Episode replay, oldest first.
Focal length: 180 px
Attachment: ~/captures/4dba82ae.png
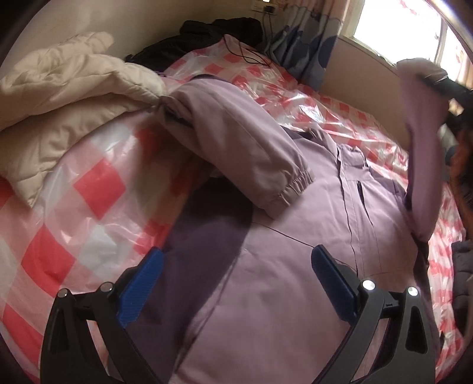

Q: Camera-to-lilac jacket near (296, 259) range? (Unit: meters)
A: I'd say 0.219 m.
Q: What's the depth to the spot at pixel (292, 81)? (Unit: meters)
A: Depth: 0.700 m.
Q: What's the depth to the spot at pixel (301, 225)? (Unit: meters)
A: It's 0.261 m away.
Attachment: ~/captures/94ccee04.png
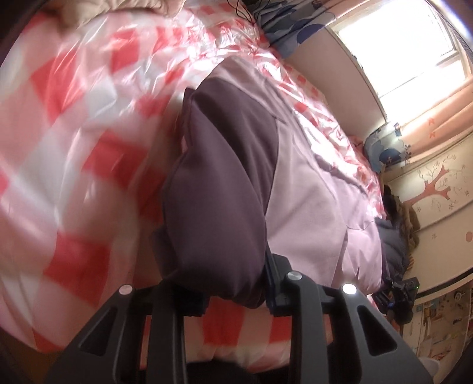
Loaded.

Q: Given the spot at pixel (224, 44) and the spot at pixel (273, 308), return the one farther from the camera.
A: The spot at pixel (224, 44), it's more distant.
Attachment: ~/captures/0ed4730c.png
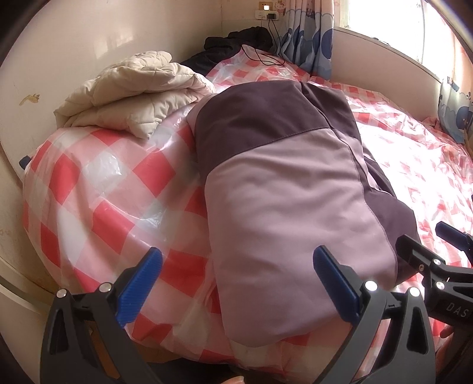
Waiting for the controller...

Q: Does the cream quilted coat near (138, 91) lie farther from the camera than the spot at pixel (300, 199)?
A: Yes
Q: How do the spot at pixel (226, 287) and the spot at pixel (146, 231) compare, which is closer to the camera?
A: Going with the spot at pixel (226, 287).
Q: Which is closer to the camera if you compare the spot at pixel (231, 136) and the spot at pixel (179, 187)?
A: I'd say the spot at pixel (231, 136).
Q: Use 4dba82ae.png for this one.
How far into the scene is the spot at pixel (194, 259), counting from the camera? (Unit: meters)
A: 0.188 m from the camera.
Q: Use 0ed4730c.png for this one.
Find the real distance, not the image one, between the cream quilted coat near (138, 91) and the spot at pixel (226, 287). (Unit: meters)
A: Roughly 0.304 m.
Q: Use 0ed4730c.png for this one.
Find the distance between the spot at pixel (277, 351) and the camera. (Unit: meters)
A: It's 0.158 m away.
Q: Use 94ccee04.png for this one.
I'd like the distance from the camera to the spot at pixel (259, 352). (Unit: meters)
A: 0.183 m from the camera.
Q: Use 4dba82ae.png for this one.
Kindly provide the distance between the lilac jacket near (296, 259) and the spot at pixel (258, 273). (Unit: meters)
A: ~0.057 m
